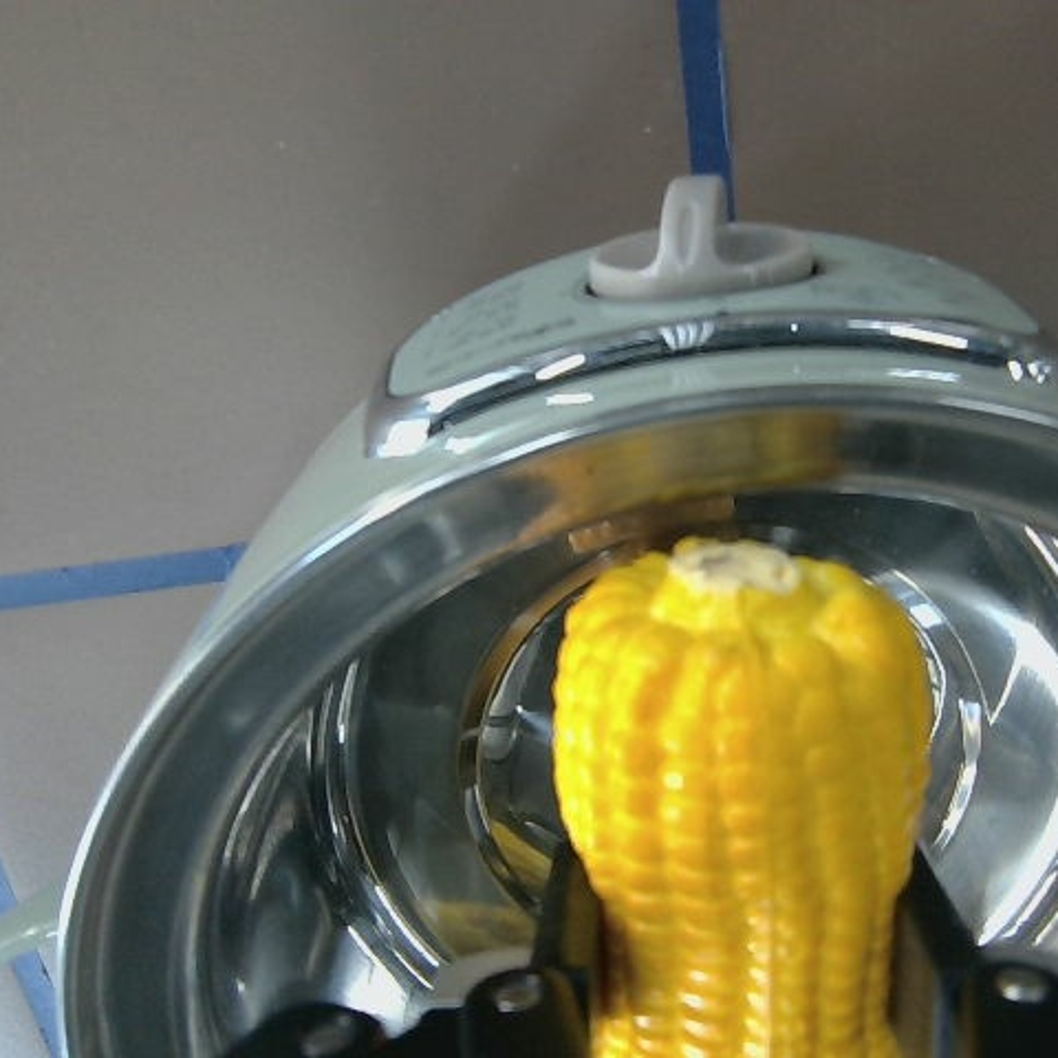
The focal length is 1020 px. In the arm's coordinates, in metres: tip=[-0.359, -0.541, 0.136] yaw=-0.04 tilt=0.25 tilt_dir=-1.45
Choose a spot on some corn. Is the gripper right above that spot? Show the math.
Corn: pixel (741, 688)
Where the gripper would land: (734, 898)
Gap right in the image ≈ -0.002 m
Gap up in the image ≈ 0.047 m
Image right, in the arm's axes = (cos(yaw), sin(yaw)) = (cos(-0.04), sin(-0.04)) = (0.999, -0.040)
Image up, in the arm's axes = (-sin(yaw), cos(yaw)) = (0.040, 0.999)
Move = gap right × image right + gap up × image up = -0.002 × (0.999, -0.040) + 0.047 × (0.040, 0.999) = (0.000, 0.047) m
Target = tip + move = (-0.359, -0.541) + (0.000, 0.047) = (-0.359, -0.494) m
Length of the move = √(0.000² + 0.047²) = 0.047 m
Lined up (within 0.02 m)? 0.047 ≥ 0.02, so no
